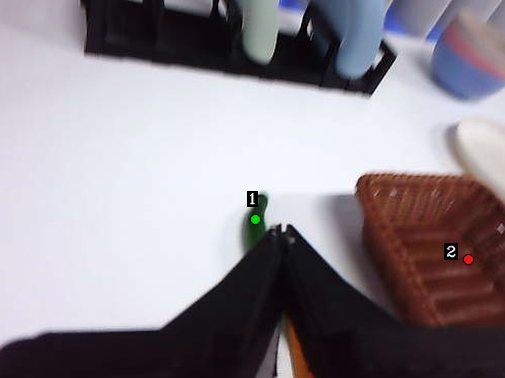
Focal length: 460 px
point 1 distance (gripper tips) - 29.2 cm
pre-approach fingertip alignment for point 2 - right by 19.7 cm; down by 21.1 cm
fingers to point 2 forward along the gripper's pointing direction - 30.4 cm
